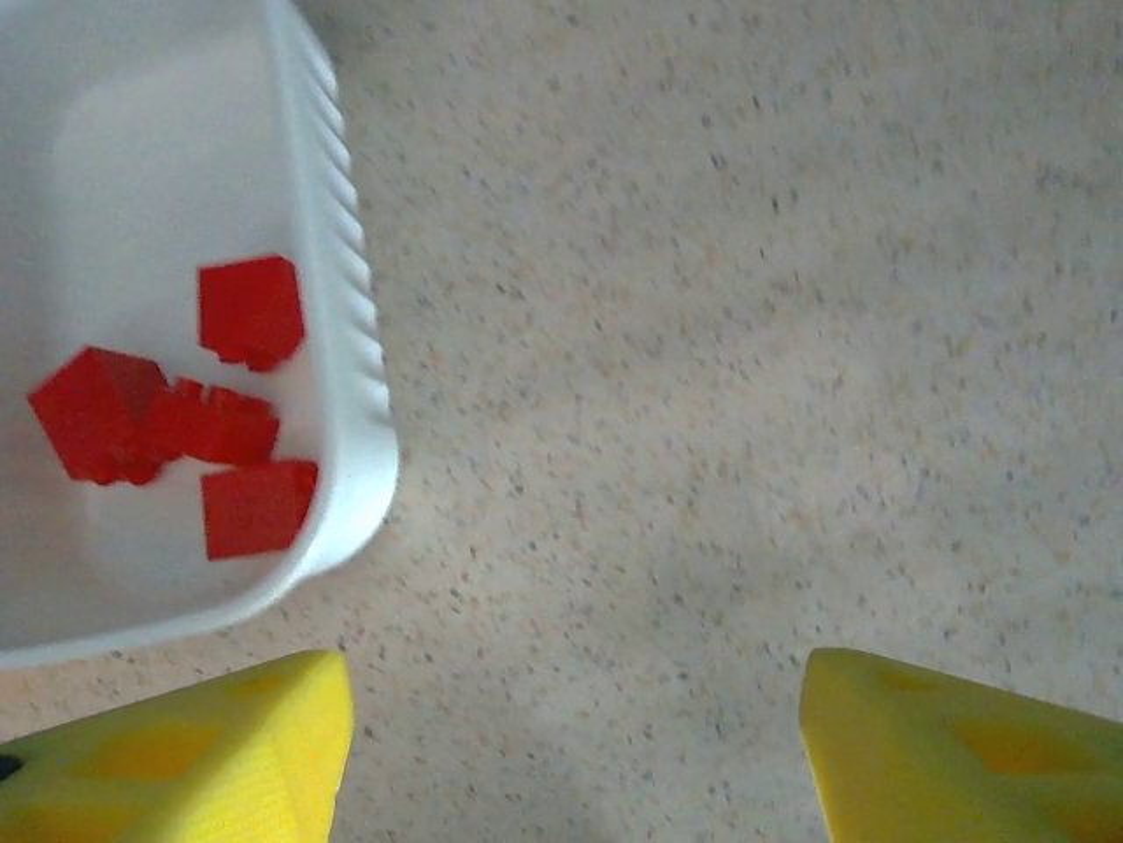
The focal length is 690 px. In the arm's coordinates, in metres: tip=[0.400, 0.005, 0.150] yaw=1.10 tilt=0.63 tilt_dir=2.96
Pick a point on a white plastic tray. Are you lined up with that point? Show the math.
White plastic tray: at (172, 127)
Where the gripper would land if lowered straight down: (658, 592)
Gap right in the picture ~ -0.194 m
Gap up in the picture ~ 0.187 m
Picture right, in the arm's axes = (cos(yaw), sin(yaw)) = (cos(1.10), sin(1.10)) = (0.454, 0.891)
Picture up, in the arm's axes = (-sin(yaw), cos(yaw)) = (-0.891, 0.454)
Move = gap right * picture right + gap up * picture up = -0.194 * (0.454, 0.891) + 0.187 * (-0.891, 0.454) = (-0.255, -0.088) m
Goal = tip + move = (0.400, 0.005) + (-0.255, -0.088) = (0.145, -0.083) m
Length of the move = sqrt((-0.255)**2 + (-0.088)**2) = 0.270 m
Lined up (within 0.02 m)? 0.270 >= 0.02, so no
